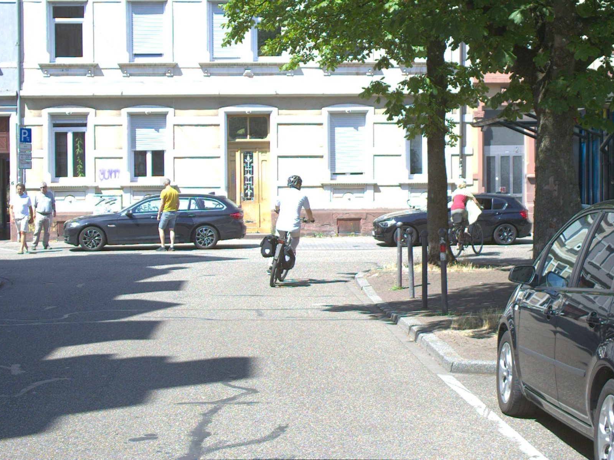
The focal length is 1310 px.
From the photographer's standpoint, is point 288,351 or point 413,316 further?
point 413,316

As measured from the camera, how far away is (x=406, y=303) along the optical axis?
18.5m

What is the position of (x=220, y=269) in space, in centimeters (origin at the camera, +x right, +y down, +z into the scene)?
(-168, 77, 2541)

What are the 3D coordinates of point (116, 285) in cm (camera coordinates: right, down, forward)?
(-321, 92, 2211)

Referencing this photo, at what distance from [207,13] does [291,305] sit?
2269cm

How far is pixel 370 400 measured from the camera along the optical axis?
33.4ft

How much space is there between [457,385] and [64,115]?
29953 millimetres

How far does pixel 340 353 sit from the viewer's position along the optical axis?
43.1 feet

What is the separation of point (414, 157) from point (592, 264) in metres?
31.9

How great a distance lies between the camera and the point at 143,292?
20.5 m

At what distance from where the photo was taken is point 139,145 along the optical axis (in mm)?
39406

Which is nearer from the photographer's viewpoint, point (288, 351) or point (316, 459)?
point (316, 459)

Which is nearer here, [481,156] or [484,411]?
[484,411]

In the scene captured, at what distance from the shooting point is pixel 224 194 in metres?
35.0

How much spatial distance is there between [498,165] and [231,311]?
23980 mm

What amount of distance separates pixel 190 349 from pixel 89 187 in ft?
87.9

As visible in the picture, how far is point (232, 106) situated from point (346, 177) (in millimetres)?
4073

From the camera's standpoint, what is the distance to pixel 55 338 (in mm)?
14551

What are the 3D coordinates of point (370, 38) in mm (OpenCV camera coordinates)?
(1149, -3423, 23637)

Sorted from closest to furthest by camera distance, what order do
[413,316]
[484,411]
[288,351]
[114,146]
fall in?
[484,411] < [288,351] < [413,316] < [114,146]

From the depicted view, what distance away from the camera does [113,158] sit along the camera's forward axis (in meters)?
39.4

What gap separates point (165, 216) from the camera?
34.5 meters

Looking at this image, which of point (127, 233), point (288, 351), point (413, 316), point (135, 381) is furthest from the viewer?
point (127, 233)
